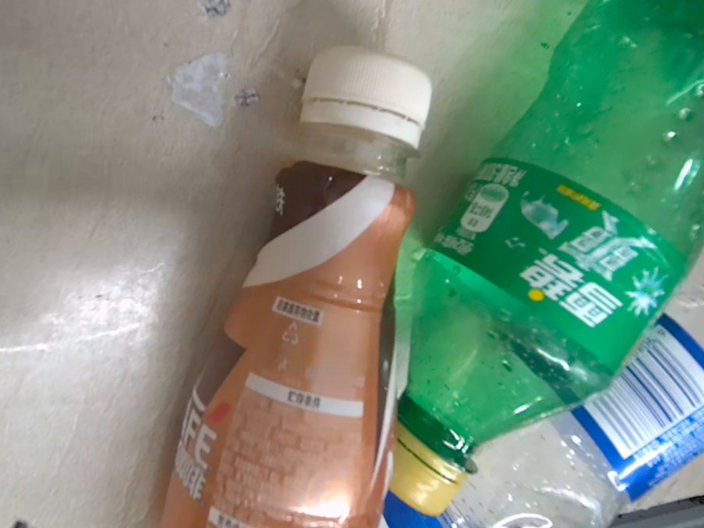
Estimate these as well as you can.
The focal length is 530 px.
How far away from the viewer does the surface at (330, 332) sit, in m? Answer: About 0.126 meters.
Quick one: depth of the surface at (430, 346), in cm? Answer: 16.1 centimeters.
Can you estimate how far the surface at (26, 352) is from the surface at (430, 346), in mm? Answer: Around 115 millimeters, point to point.
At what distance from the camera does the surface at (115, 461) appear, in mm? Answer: It's about 156 millimeters away.
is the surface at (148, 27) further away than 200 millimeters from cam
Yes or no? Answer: no
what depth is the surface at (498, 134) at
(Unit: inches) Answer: Looks like 7.5 inches.
